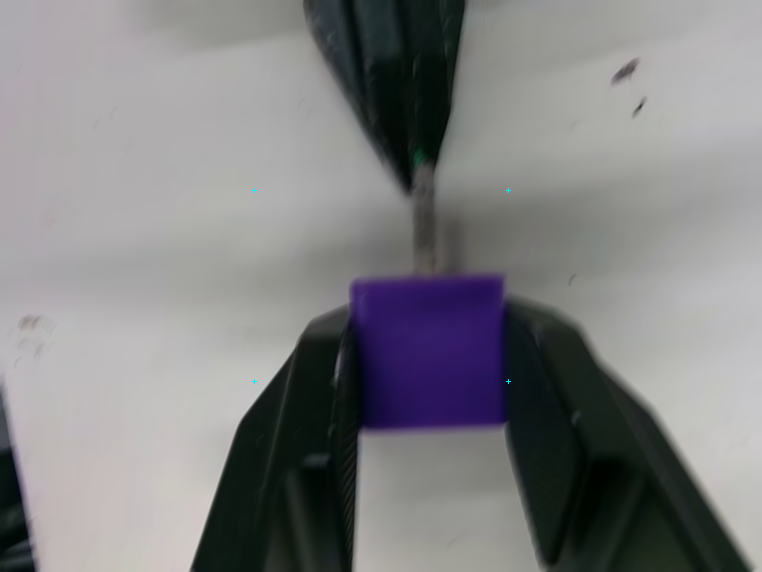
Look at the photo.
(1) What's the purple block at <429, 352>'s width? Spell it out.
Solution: twenty-six millimetres
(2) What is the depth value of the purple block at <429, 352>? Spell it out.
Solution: eighty-five millimetres
